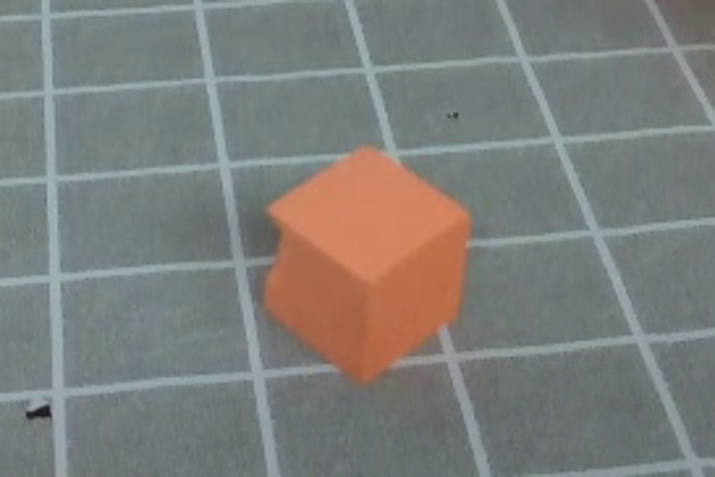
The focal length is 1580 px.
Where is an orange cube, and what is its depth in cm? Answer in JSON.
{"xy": [365, 258], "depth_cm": 36.9}
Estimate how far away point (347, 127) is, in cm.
46.4
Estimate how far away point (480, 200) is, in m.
0.440
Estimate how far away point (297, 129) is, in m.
0.462
